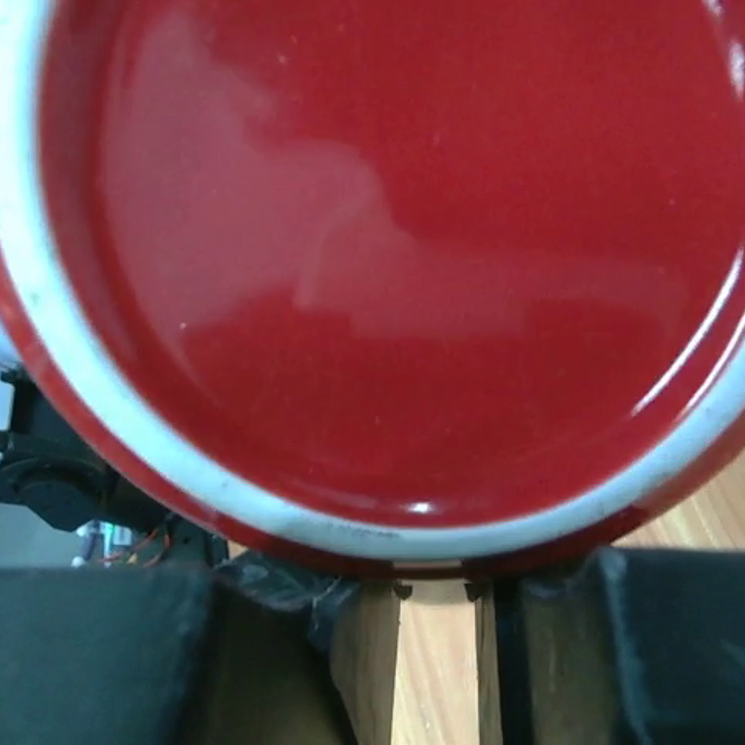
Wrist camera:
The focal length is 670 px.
Question: how far to the red mug located at x=419, y=252 from the fingertips
No need to be exact. Tell me briefly.
Answer: 77 mm away.

